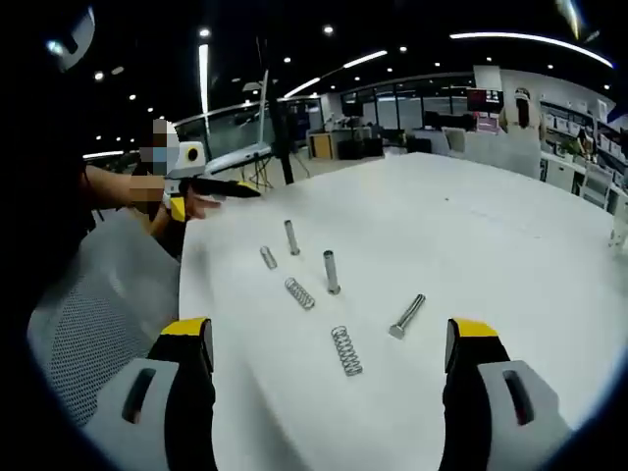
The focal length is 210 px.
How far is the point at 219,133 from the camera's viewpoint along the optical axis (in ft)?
16.16

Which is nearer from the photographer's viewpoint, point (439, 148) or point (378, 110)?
point (439, 148)

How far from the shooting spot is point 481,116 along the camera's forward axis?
7.972 feet

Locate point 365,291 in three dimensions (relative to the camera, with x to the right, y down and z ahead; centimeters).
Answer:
(5.2, 7.2, 24.2)

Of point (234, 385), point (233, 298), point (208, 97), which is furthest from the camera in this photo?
point (208, 97)

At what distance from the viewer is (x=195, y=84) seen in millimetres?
3396

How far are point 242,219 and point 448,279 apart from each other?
0.48m

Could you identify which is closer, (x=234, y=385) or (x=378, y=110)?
(x=234, y=385)

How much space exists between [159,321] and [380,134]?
6.17 metres

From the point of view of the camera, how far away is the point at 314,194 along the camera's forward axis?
1.953ft

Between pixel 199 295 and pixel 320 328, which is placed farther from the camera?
pixel 199 295

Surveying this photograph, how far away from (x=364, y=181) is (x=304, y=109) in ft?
19.65

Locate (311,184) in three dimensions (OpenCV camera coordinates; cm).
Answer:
(-3.6, -16.2, 70.1)

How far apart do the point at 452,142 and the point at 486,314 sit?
8.778 ft

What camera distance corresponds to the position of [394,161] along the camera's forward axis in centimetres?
90.1

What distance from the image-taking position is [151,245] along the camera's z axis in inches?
12.00

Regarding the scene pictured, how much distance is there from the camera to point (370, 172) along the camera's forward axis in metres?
0.76

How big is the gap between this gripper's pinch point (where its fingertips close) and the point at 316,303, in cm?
11.5

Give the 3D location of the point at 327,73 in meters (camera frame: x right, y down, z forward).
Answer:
(0.142, -4.482, 4.618)

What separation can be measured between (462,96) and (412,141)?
2061 mm

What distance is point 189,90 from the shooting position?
3510 millimetres

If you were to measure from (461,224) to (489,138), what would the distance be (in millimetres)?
873

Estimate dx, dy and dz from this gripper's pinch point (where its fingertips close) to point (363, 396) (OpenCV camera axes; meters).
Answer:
(0.030, 0.075, 0.005)

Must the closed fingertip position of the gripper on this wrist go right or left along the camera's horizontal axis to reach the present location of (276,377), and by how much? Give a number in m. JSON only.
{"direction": "left", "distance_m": 0.047}

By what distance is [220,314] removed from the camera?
235 millimetres

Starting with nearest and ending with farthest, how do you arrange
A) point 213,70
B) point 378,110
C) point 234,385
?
point 234,385 < point 213,70 < point 378,110

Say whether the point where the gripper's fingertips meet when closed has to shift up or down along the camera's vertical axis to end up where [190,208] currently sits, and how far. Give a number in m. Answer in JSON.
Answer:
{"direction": "up", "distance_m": 0.104}
